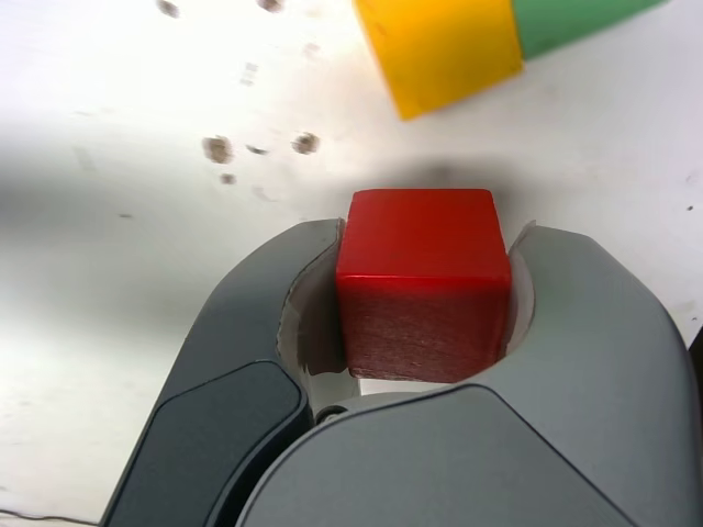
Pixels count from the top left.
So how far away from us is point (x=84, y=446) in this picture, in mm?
About 358 mm.
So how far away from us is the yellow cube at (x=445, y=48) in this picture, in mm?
About 125 mm.
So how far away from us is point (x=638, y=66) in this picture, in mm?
About 163 mm.
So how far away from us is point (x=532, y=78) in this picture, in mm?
About 167 mm.
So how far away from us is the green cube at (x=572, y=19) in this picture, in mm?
About 119 mm.
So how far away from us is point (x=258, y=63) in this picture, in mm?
About 167 mm.
